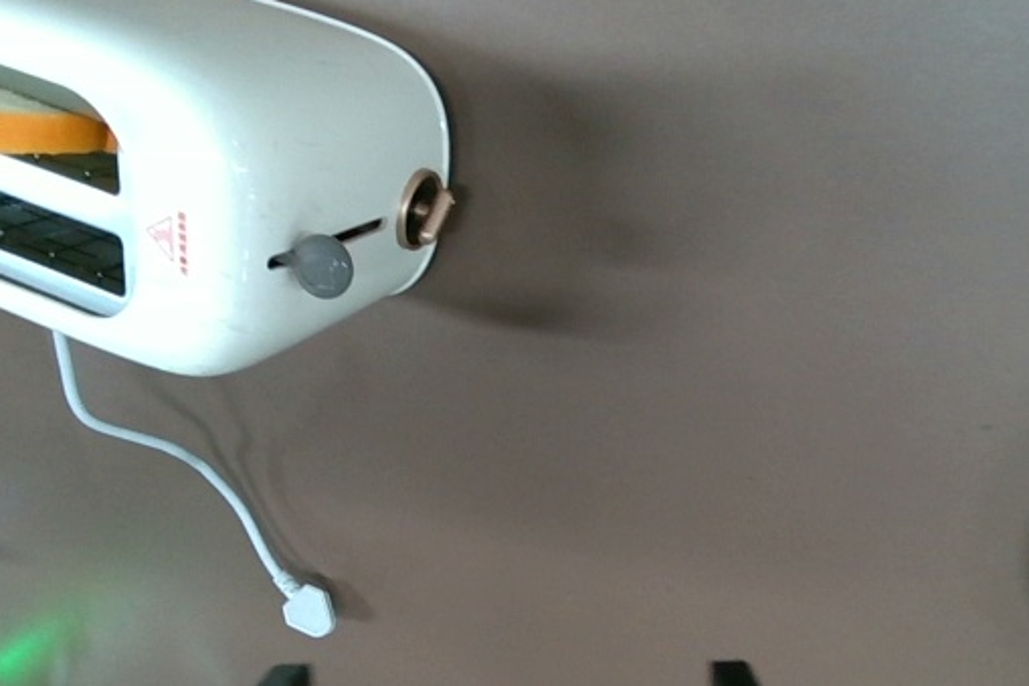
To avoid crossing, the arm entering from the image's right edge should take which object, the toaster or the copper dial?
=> The copper dial.
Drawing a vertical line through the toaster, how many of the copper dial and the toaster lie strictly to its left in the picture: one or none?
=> None.
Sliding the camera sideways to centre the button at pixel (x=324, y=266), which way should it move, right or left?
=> Left.
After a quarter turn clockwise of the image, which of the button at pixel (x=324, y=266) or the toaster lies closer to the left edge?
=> The button.
